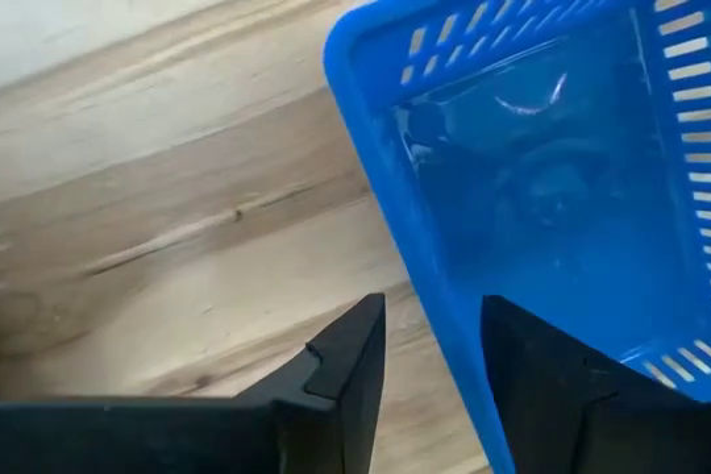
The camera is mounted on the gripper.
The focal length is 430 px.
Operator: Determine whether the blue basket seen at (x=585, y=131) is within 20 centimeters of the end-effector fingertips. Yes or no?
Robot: yes
